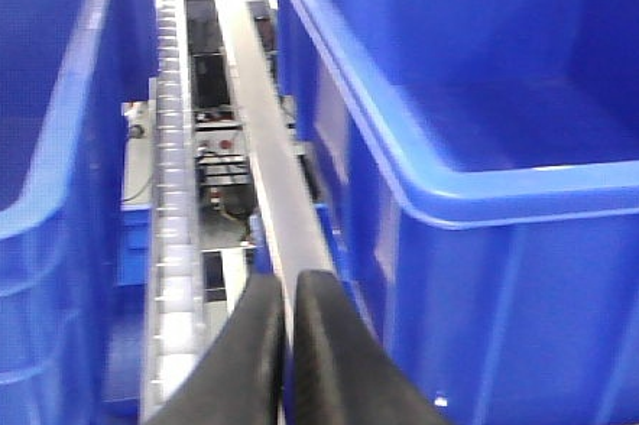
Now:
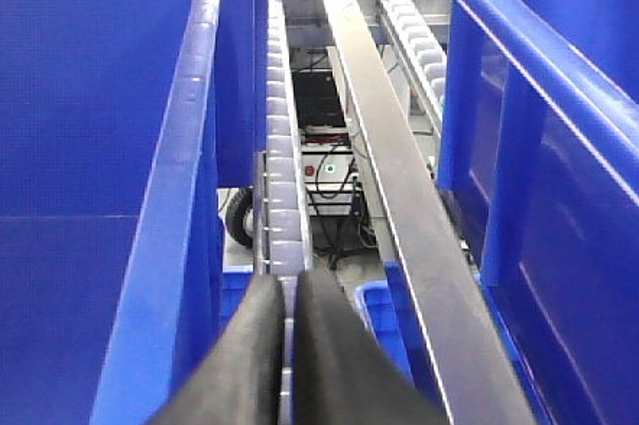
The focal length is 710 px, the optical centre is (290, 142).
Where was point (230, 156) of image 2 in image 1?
[132, 79]
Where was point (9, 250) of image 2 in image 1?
out of view
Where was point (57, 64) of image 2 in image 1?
[6, 8]
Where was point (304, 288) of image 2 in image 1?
on the gripper
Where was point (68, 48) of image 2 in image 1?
out of view
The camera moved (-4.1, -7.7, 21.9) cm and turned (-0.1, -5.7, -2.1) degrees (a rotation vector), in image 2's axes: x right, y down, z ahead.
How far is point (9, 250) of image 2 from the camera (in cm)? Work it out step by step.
Same point in image 1: out of view, so can't triangulate
Estimated depth ≈ 43.4 cm
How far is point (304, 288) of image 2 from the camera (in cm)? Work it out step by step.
Same point in image 1: it moves with the camera, so can't triangulate
Estimated depth ≈ 10.9 cm
